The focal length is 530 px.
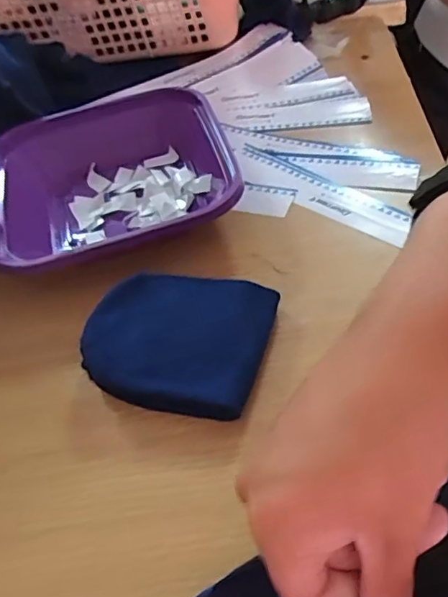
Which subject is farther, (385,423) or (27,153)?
(27,153)

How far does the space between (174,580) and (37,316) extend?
216 mm

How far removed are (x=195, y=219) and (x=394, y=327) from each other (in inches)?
8.44

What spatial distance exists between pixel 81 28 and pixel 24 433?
1.405ft

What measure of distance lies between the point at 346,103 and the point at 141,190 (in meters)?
0.215

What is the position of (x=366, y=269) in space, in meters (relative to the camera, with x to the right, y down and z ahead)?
(0.104, -0.019, 0.364)

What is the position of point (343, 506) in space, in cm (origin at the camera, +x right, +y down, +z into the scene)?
(4.5, 7.7, 18.5)

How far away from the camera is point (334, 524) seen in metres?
0.185

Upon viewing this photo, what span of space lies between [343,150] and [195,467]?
309 mm

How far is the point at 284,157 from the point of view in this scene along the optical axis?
478 millimetres

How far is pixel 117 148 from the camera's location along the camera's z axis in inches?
19.92

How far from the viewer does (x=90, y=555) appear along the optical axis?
0.278 metres

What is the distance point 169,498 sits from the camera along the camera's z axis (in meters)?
0.288

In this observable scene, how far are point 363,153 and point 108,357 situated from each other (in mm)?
282

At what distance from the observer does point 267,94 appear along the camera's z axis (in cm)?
54.8

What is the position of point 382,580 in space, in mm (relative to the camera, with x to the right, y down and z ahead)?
(63, 111, 193)

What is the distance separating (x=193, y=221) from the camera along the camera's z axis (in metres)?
0.385

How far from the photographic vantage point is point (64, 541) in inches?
11.27

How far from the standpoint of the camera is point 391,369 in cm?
19.3
